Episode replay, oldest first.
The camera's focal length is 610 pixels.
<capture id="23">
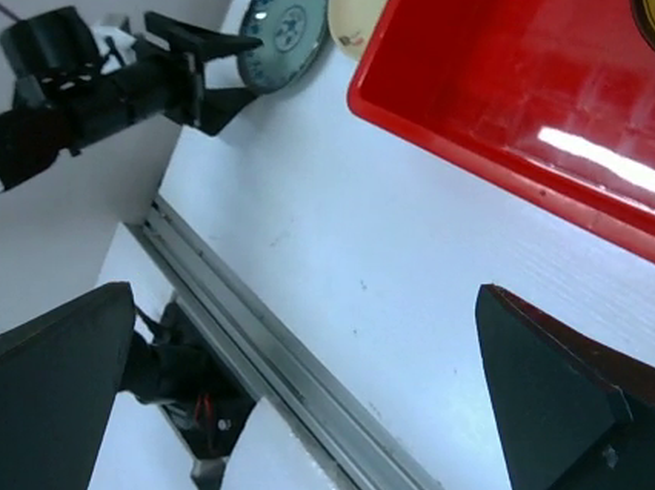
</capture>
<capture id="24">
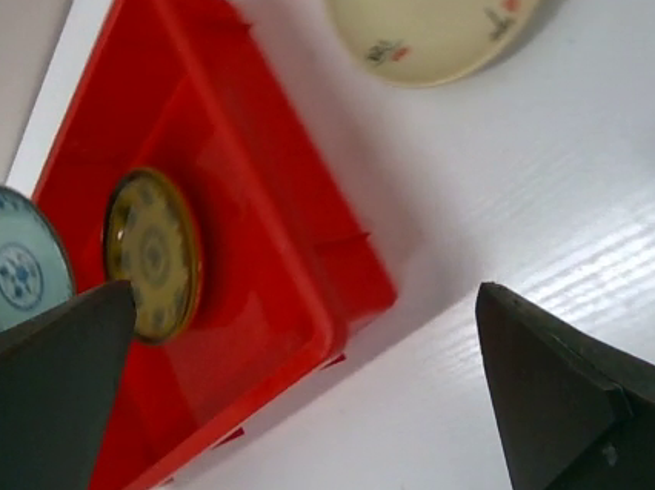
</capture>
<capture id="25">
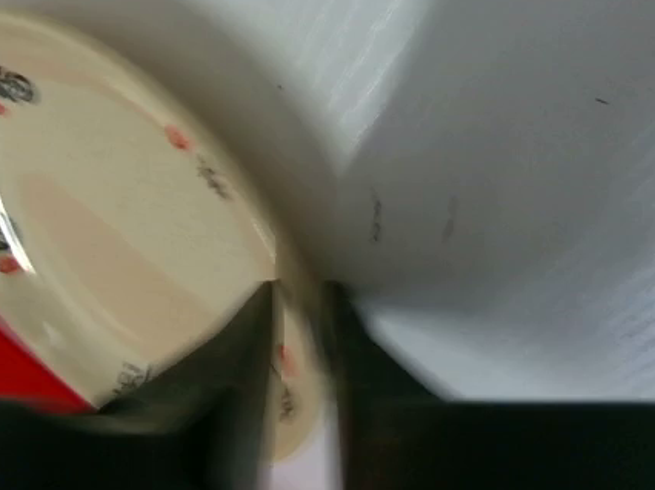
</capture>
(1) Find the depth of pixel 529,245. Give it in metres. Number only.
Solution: 0.118
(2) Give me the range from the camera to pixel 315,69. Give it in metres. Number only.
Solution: 0.119
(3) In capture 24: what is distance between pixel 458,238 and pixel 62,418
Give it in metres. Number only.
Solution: 0.253
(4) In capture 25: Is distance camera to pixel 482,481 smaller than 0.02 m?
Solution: no
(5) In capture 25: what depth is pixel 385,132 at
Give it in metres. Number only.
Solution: 0.120
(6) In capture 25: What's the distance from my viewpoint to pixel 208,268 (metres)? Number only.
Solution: 0.167
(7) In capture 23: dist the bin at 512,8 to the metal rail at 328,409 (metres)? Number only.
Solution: 0.362
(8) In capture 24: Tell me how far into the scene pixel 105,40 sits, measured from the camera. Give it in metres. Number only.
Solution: 0.426
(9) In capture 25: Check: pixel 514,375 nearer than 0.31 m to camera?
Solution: yes
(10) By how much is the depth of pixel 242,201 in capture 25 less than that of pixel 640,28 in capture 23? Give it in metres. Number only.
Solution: 0.202
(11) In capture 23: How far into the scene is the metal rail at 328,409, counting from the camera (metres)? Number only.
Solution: 0.534
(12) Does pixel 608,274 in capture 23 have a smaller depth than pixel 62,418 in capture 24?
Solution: no
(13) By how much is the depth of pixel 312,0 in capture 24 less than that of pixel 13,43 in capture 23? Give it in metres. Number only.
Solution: 0.112
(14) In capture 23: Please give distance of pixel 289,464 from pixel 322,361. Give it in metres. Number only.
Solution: 0.096
